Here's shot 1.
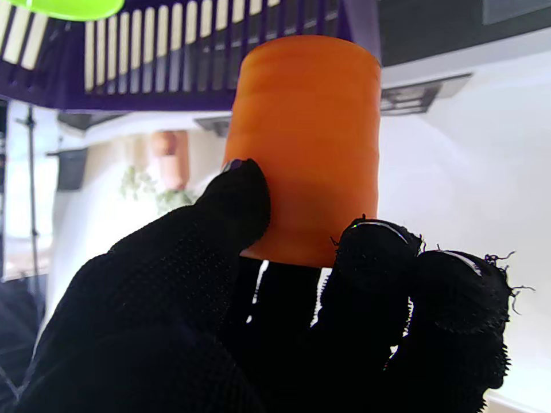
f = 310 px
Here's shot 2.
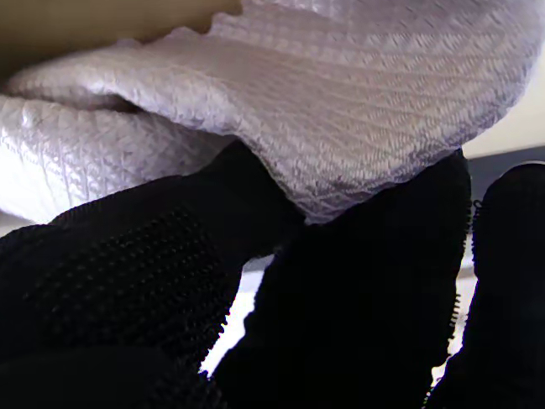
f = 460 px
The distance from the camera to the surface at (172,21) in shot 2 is 4.6 in.
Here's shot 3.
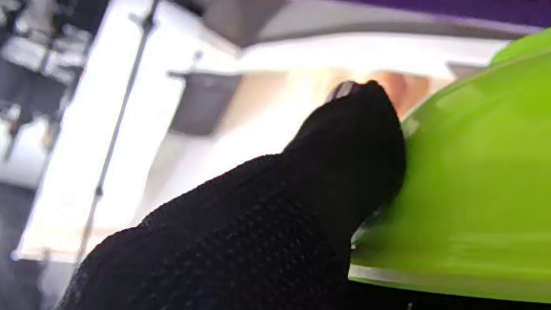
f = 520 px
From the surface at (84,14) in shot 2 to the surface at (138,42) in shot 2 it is 0.8 in.
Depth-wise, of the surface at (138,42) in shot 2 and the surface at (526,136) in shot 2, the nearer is the surface at (138,42) in shot 2.
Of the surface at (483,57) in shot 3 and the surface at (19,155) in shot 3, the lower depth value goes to the surface at (483,57) in shot 3.
